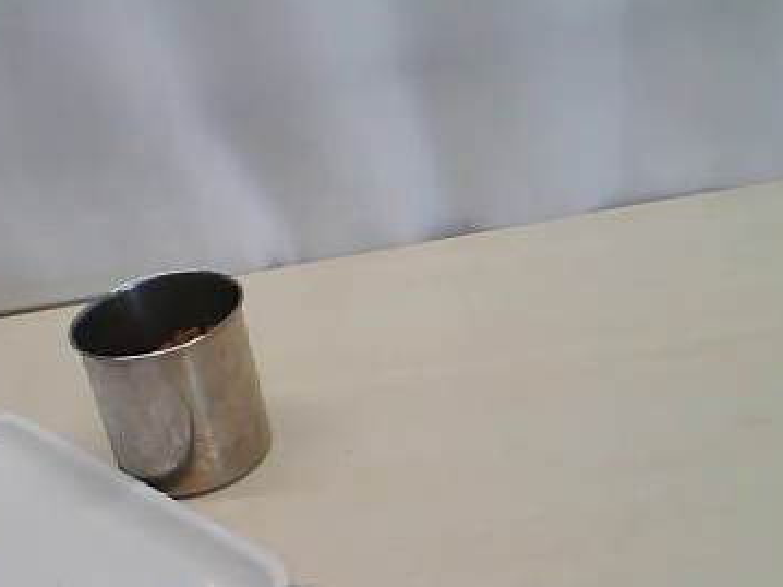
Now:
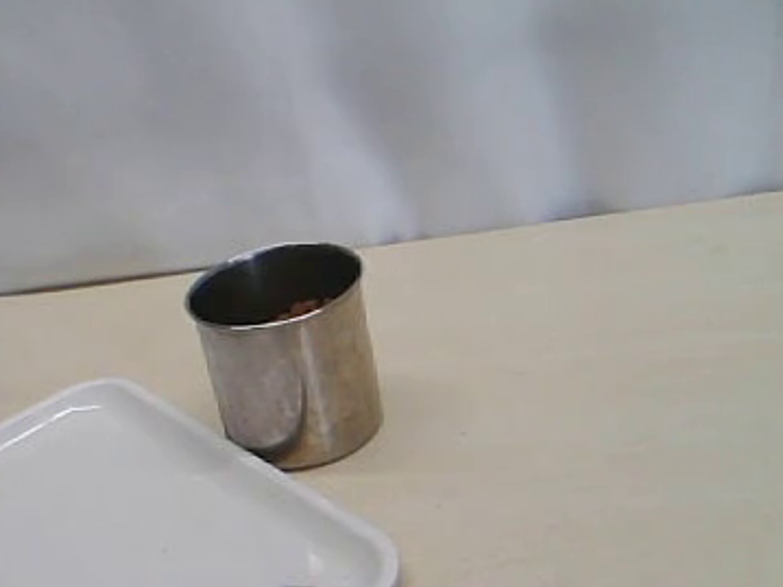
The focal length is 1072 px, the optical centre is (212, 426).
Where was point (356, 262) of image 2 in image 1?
[236, 289]
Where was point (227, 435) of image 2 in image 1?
[119, 465]
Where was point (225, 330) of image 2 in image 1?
[110, 361]
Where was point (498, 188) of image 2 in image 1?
[372, 212]
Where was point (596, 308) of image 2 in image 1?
[469, 324]
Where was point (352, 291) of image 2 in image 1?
[233, 317]
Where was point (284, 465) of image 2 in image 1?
[176, 493]
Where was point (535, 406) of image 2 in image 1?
[415, 422]
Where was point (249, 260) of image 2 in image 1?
[131, 290]
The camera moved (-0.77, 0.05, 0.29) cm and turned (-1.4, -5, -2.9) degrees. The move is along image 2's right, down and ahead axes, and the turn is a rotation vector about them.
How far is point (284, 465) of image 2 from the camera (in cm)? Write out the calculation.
In image 1: (176, 493)
Lens distortion: small
Corrected for the turn = (176, 493) rotated by (1.4, 5, 2.9) degrees = (267, 467)
Parallax in x = 267 - 284 = -17 px
Pixels from centre = 267 - 212 = 55 px
Depth = (focal length * move right - pixels from centre * move ahead) / parallax = (1072 * (-0.77) - 55 * 0.29) / (-17) = (-825.44 - 15.95) / (-17) = -841.39 / (-17) = 49.5 cm
